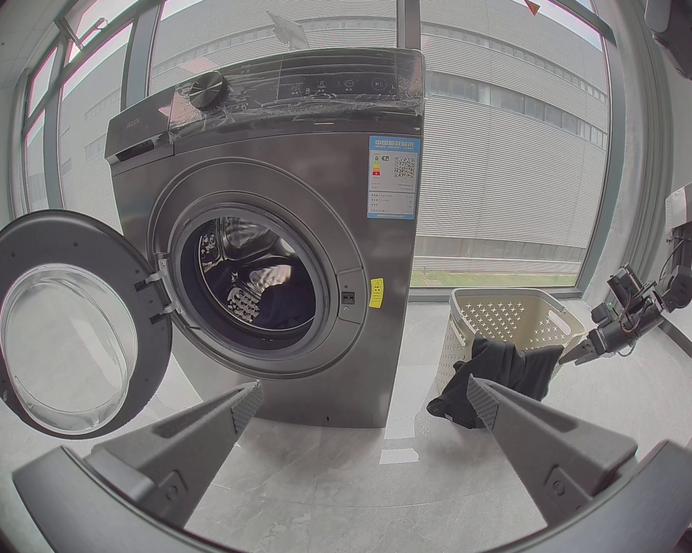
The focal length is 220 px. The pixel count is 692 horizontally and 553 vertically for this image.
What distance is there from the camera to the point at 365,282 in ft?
1.13

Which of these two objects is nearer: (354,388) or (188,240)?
(188,240)

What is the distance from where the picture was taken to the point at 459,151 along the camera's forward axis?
35.24 inches

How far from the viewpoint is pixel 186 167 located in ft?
0.92

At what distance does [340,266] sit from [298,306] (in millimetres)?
250

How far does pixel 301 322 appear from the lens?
0.53 metres

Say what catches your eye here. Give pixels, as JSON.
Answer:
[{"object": "drum", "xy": [226, 245]}]

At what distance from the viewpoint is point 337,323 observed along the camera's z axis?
1.284 feet

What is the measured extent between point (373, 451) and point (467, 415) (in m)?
0.27

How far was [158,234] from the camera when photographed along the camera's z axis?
0.34 m

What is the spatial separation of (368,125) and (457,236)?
101.9 cm

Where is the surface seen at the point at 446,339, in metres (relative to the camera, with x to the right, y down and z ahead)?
(0.299, 0.192, 0.607)

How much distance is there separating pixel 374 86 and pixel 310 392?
0.59 meters

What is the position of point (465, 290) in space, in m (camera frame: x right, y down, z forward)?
(0.354, 0.042, 0.600)

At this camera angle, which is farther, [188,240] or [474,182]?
[474,182]

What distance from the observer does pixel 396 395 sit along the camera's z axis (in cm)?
67.4

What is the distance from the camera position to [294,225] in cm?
32.0

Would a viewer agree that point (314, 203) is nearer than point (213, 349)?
Yes
